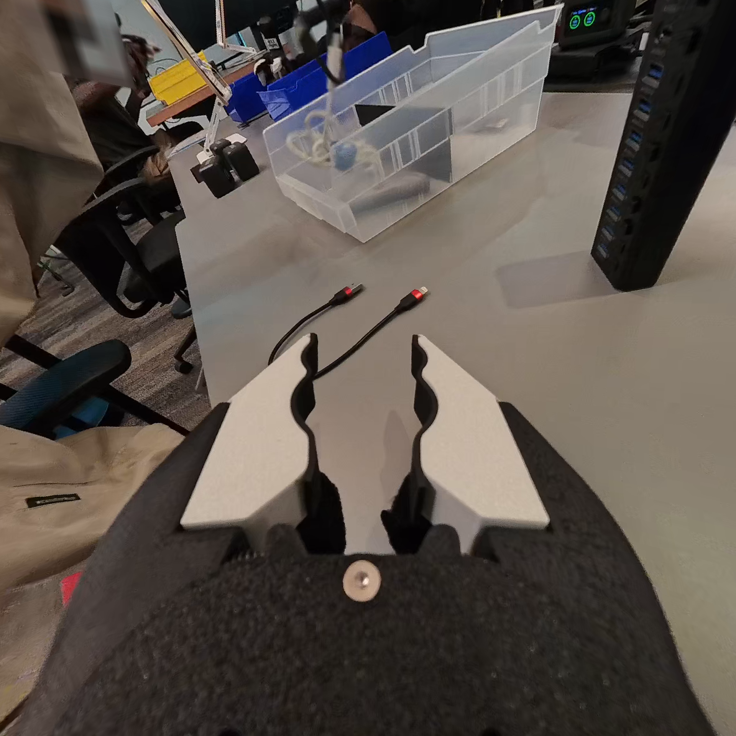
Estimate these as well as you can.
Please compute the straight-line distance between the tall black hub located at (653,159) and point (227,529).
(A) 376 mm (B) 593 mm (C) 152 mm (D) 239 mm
(D) 239 mm
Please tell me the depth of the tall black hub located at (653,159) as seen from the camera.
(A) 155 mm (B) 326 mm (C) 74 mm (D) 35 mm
(A) 155 mm
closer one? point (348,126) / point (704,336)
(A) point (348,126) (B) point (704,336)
(B) point (704,336)
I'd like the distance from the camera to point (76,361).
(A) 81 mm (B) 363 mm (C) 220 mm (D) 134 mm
(B) 363 mm
